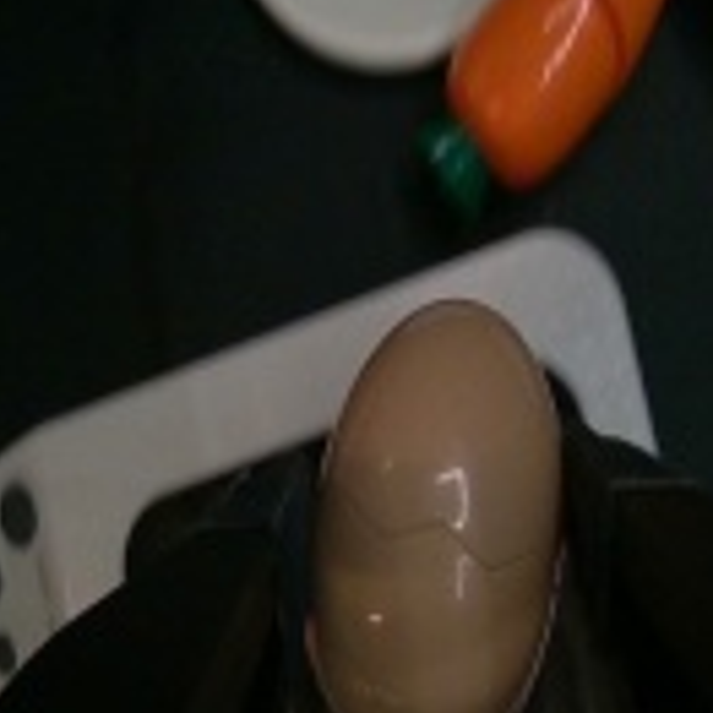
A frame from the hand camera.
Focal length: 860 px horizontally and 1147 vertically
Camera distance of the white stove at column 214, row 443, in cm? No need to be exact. about 22 cm
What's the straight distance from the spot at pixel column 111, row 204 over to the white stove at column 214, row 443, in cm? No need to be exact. about 7 cm
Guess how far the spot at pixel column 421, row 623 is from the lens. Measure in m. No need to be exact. about 0.11 m
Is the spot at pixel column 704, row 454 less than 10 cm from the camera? no
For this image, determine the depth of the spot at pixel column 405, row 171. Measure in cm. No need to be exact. about 24 cm
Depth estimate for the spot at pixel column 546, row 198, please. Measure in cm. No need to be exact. about 24 cm
